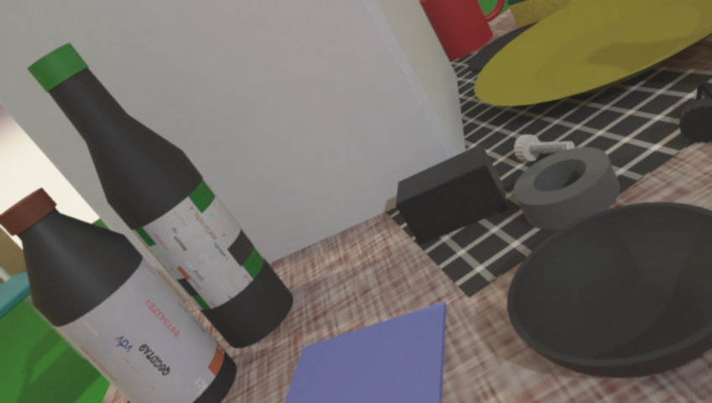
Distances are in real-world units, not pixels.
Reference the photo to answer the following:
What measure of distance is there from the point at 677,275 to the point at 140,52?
38.3 centimetres

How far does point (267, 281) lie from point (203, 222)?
0.07 metres

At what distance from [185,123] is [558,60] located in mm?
344

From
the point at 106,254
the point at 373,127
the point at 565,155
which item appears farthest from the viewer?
the point at 373,127

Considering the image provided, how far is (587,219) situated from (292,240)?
0.916ft

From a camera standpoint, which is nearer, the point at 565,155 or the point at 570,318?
the point at 570,318

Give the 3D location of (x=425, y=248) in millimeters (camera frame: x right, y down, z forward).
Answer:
(48, 33, 387)

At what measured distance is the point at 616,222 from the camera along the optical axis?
26.9 cm

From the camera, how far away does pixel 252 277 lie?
397 mm

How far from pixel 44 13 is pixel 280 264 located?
0.27m

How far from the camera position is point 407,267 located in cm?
38.1

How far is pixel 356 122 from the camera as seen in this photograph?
1.422 feet

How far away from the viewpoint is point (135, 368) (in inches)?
13.36

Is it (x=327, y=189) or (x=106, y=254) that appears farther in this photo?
(x=327, y=189)

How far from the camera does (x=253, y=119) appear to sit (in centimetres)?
44.3

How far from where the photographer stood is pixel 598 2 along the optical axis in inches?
22.28

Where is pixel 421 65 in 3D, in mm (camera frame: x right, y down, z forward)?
(53, -110, 456)

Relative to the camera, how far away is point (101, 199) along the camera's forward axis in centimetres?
49.8

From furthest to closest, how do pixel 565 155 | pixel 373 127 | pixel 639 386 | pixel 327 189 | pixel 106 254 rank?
1. pixel 327 189
2. pixel 373 127
3. pixel 565 155
4. pixel 106 254
5. pixel 639 386

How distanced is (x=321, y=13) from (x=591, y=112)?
0.21 metres

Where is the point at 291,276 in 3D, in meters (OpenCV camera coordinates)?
(-0.053, 0.062, 0.465)

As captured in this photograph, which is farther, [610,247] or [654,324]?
[610,247]

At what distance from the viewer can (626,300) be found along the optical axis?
25.2cm
